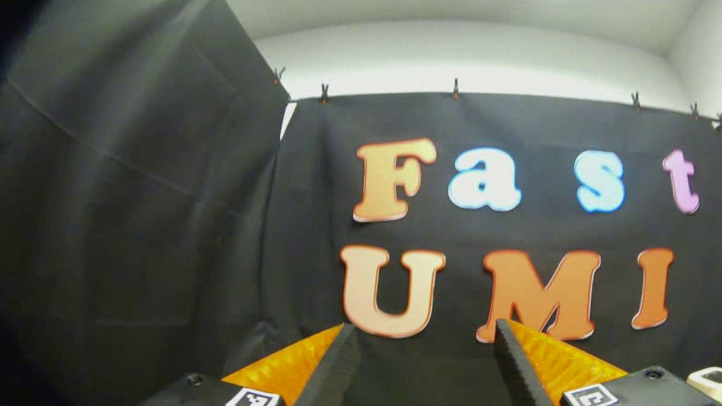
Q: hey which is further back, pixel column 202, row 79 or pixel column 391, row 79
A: pixel column 391, row 79
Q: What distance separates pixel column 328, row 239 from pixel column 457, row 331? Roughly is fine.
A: 0.52 m
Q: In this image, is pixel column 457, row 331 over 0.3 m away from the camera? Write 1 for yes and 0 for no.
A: 1
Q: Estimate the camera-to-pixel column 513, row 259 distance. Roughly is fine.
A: 0.76 m
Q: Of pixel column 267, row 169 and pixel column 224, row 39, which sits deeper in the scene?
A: pixel column 267, row 169
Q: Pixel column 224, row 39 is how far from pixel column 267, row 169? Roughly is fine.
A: 0.59 m
